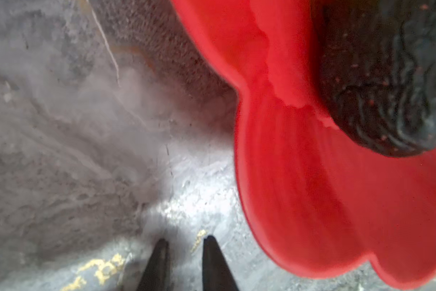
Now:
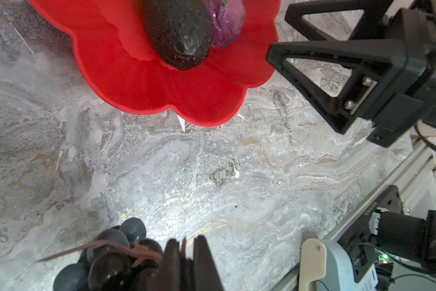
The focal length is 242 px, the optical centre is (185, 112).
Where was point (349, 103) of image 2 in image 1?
moved
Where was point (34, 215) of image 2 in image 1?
out of view
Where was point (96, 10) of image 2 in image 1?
out of view
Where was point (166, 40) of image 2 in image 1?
[381, 101]
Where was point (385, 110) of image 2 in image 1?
out of view
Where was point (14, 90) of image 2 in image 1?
[71, 139]
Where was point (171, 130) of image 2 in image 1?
hidden
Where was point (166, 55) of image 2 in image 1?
[357, 123]
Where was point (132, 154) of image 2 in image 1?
[235, 261]
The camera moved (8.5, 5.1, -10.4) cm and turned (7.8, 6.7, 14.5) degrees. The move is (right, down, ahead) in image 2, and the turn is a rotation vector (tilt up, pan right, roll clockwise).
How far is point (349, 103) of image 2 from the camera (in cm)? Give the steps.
Same point in image 1: it moved, so can't triangulate
Depth ≈ 16.9 cm
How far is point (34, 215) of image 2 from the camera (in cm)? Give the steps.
Same point in image 1: out of view, so can't triangulate
Depth ≈ 19.0 cm
